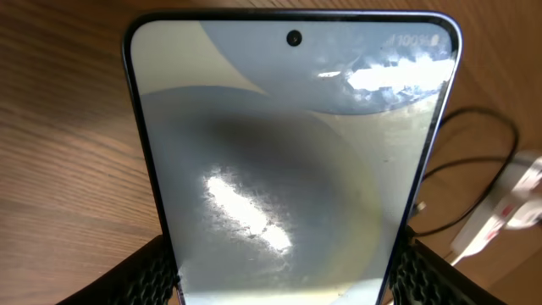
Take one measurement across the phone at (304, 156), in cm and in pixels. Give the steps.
Actual size ≈ 7.5 cm
Edge pixels: (145, 157), (427, 156)
Apparent size = sqrt((427 - 145)^2 + (157 - 156)^2) = 282 px
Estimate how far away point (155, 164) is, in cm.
7.4
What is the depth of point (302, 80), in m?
0.064
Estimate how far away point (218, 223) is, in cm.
8.3
